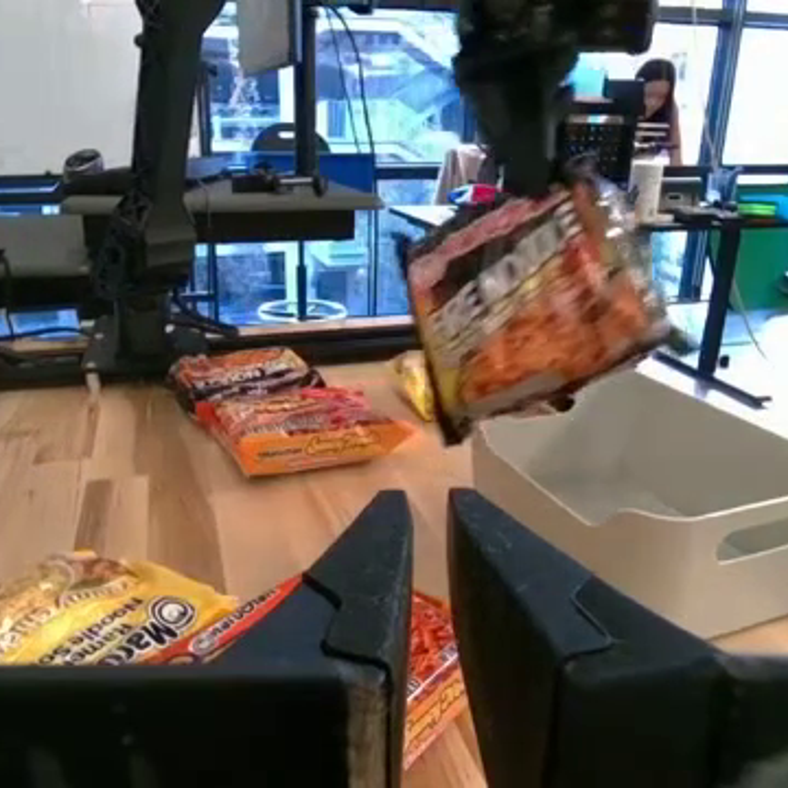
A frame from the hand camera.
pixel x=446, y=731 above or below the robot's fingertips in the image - below
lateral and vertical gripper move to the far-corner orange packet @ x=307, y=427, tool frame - 0.056m left, 0.152m down
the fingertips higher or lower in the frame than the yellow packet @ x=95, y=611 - higher
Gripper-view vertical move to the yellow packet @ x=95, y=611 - down
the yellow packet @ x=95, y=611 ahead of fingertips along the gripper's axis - 0.181m
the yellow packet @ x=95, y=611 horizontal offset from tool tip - 0.140m left
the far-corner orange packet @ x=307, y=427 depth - 0.529m
